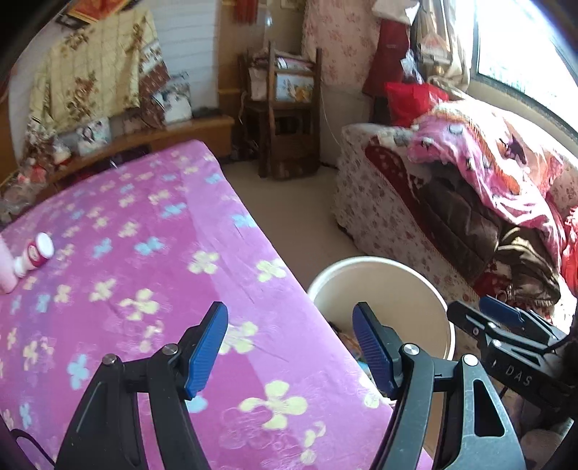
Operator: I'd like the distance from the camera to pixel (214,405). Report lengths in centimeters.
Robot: That's 13.9 cm.
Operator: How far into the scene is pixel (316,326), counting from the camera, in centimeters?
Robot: I'd say 20.4 cm.
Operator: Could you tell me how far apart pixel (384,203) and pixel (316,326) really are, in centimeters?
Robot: Close to 61.4 cm.
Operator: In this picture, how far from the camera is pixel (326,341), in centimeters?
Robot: 19.2 cm from the camera.
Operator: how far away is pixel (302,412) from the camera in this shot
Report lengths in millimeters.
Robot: Somewhere near 141 mm.
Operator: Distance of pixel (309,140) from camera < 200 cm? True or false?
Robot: True.
